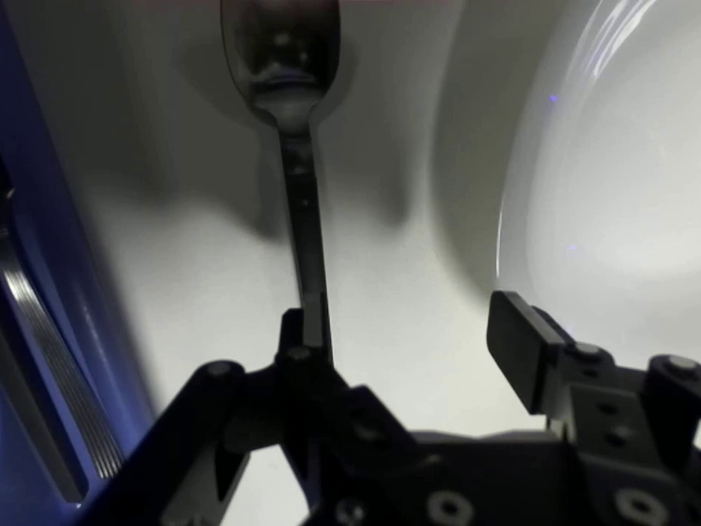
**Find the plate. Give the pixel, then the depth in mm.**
(648,220), 239 mm

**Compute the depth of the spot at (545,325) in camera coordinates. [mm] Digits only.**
143

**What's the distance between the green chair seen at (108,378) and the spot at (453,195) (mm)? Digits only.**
no green chair visible

